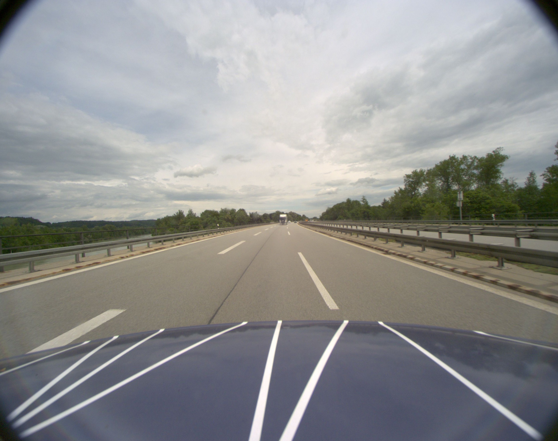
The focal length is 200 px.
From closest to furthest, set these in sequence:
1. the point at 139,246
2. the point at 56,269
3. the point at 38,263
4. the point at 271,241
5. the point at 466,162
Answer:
the point at 38,263, the point at 56,269, the point at 139,246, the point at 271,241, the point at 466,162

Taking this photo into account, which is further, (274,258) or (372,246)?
(372,246)

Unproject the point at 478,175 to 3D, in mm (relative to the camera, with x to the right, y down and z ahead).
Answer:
(72590, -17144, 71540)

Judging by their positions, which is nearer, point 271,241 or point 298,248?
point 298,248

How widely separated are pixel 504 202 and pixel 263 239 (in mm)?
64212

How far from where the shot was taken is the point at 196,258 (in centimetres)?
884

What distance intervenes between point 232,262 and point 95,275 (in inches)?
173

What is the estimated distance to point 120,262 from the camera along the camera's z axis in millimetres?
8283

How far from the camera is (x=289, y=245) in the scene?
12200 millimetres

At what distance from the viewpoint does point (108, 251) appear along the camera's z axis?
831 cm

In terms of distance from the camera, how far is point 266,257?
883cm

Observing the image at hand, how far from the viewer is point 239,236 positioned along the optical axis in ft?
66.0

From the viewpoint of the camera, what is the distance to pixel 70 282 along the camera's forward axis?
555cm

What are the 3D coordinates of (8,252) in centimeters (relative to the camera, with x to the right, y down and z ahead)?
(-861, 94, 621)

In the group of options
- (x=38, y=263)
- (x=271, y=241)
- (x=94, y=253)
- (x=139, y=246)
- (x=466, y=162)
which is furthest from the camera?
(x=466, y=162)

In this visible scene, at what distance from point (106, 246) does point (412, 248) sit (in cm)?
1324

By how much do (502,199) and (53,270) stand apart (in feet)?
247

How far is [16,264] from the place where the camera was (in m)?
5.49

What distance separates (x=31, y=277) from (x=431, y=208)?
60388mm

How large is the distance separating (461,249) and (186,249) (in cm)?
1262

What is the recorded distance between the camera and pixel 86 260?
28.3 ft

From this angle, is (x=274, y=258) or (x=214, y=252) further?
(x=214, y=252)

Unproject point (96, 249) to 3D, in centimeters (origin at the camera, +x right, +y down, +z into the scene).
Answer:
(-735, 109, 786)
